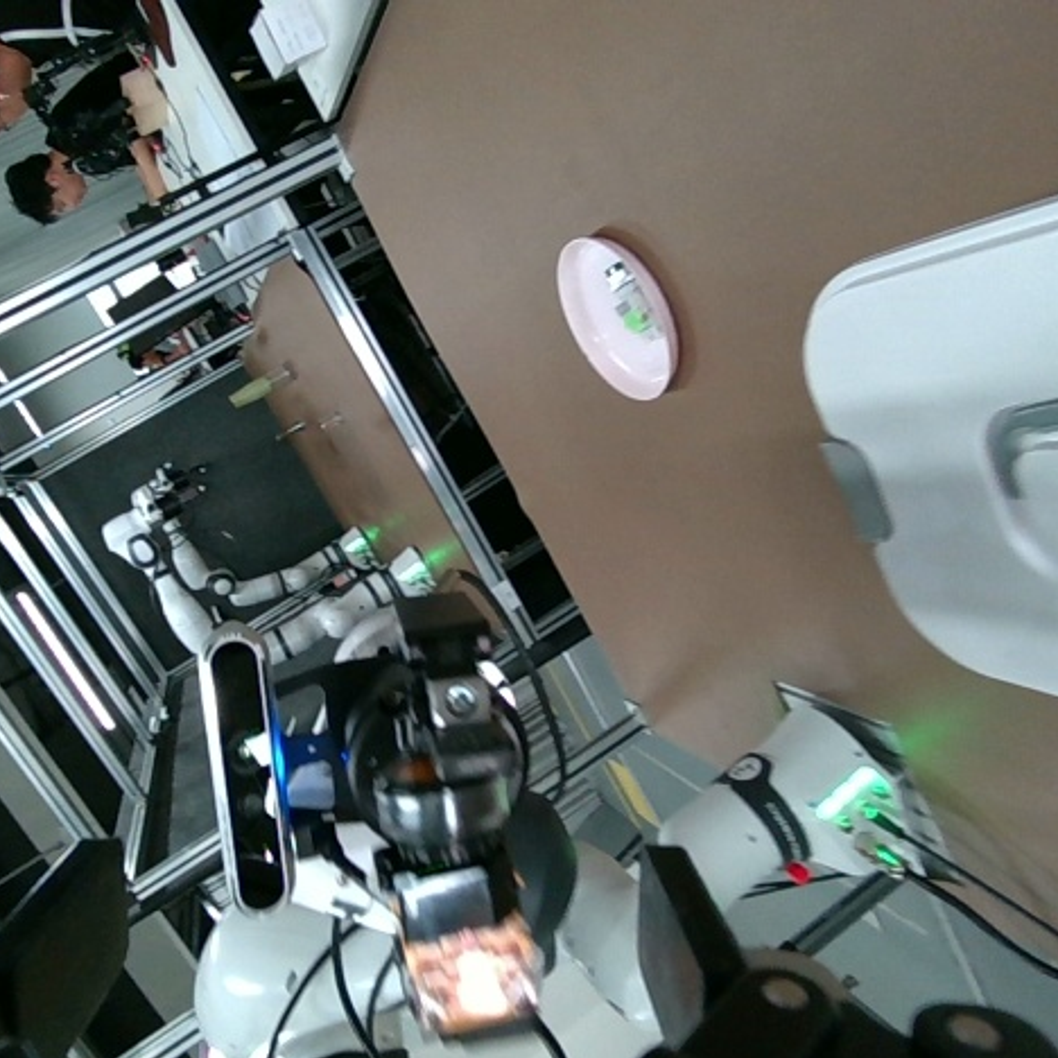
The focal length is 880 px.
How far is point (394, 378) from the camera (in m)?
2.164
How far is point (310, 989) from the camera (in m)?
0.588
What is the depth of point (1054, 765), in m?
0.706
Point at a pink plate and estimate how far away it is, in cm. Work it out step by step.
Location: (616, 310)
Endpoints: (579, 237), (658, 395)
Size in pixels = √((658 − 579)² + (395 − 237)²) = 177 px
True size ≈ 18.3 cm
Distance from the camera = focal length × true size / size in pixels = 880 × 18.3 / 177 = 91.0 cm
